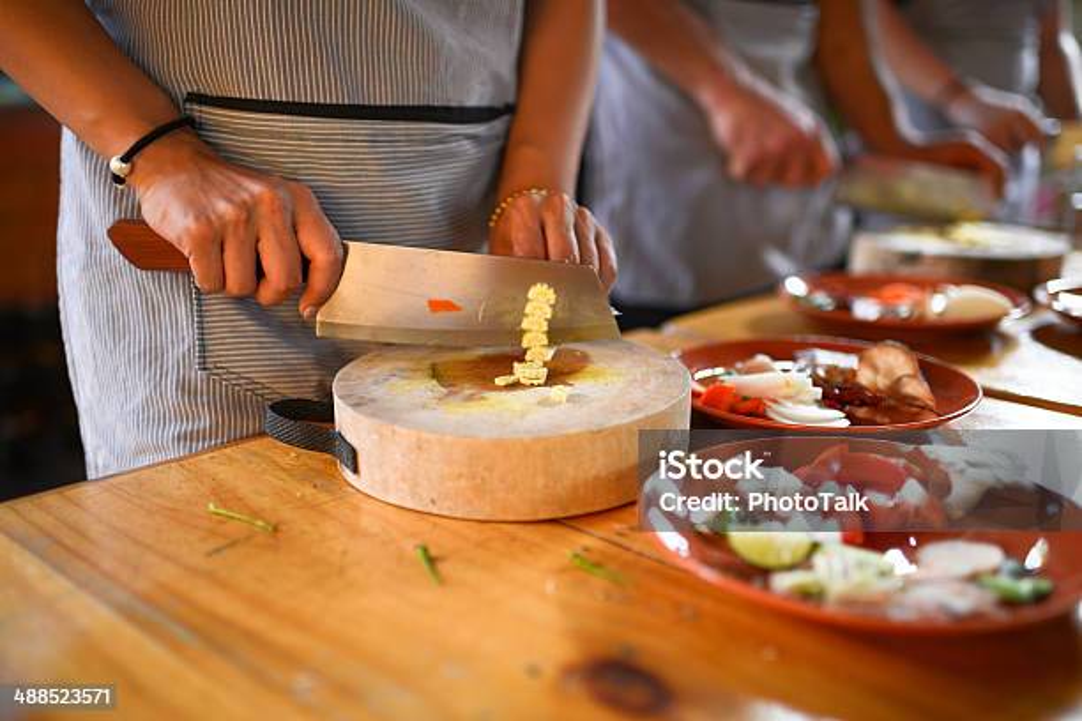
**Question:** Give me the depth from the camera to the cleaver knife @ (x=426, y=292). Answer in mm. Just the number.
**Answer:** 1043

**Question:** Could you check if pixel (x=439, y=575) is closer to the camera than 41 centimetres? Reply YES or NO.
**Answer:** NO

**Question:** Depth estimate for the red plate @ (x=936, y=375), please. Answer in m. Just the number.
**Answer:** 1.176

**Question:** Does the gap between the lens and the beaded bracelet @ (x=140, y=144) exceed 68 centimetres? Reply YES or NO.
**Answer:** YES

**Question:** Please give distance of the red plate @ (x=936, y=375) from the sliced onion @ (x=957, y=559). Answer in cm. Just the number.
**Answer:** 33.5

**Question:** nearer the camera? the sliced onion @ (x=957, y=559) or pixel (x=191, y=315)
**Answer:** sliced onion @ (x=957, y=559)

